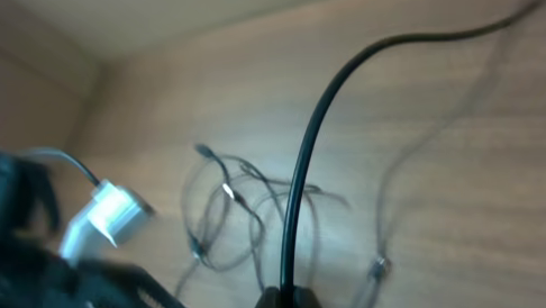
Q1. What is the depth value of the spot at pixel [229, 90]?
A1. 63.9 cm.

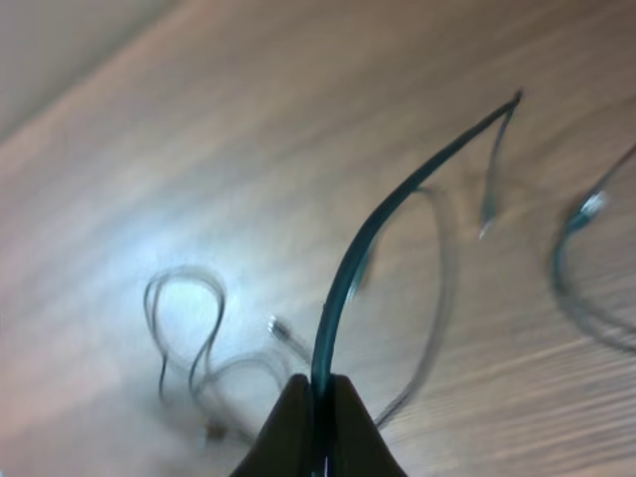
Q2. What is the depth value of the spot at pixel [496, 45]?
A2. 39.4 cm.

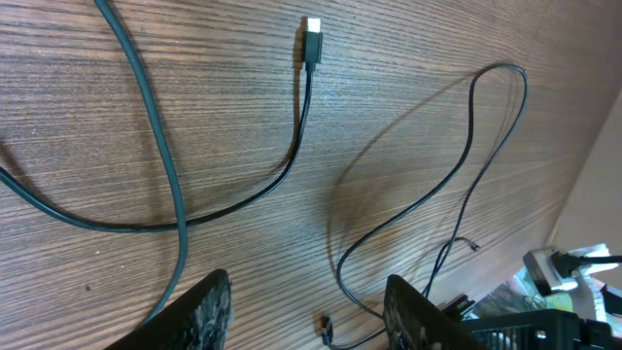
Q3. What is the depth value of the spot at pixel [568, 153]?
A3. 57.3 cm.

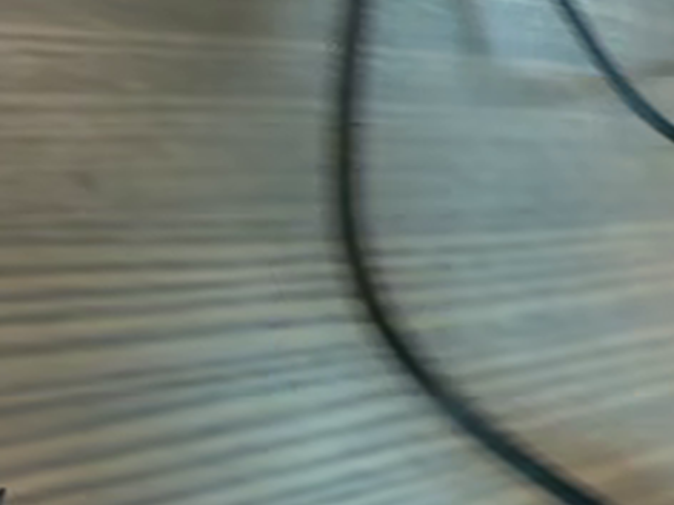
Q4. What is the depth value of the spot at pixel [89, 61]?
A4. 17.3 cm.

